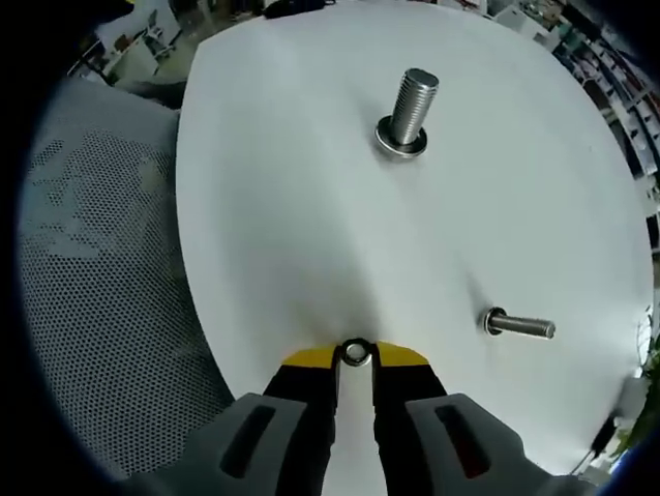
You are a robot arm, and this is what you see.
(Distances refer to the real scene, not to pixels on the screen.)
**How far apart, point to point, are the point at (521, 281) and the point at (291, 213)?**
It's about 0.186 m.

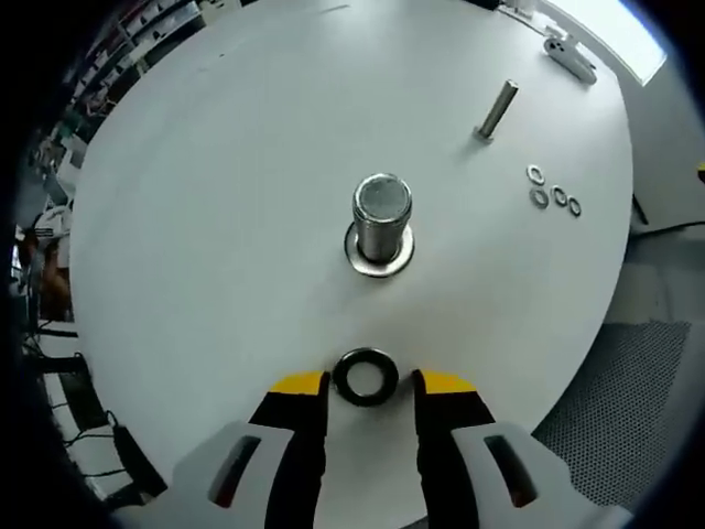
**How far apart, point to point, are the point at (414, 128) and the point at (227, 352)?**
It's about 0.207 m.

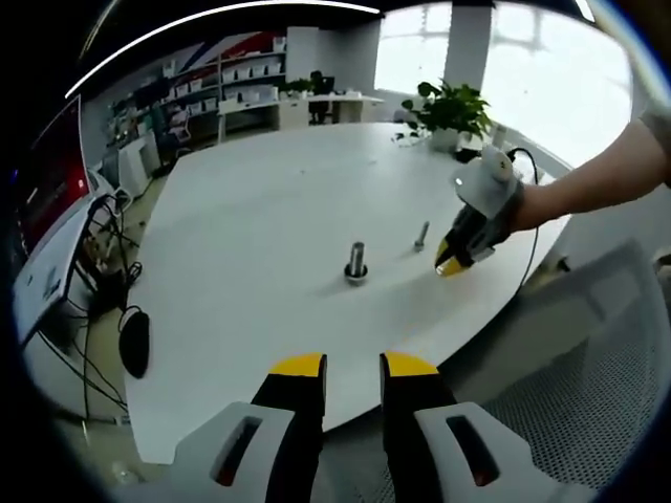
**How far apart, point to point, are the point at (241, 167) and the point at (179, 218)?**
It's about 0.298 m.

